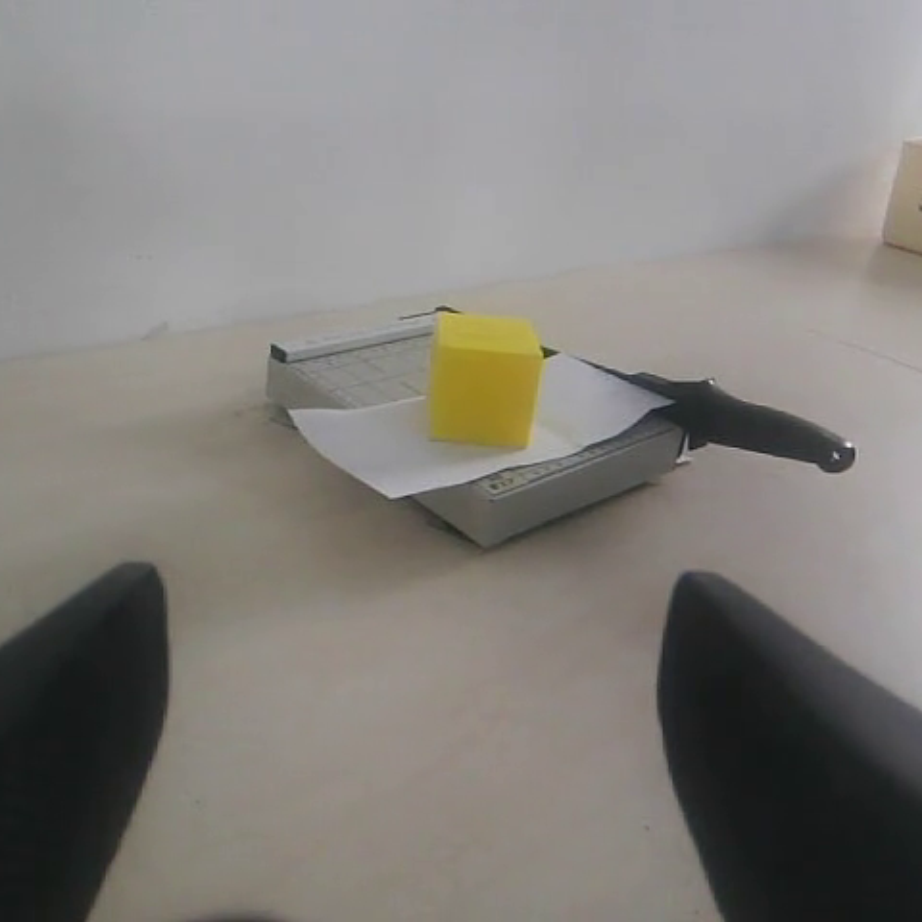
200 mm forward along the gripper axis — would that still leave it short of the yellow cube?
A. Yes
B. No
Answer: A. Yes
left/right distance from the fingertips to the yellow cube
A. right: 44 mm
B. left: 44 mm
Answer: A. right: 44 mm
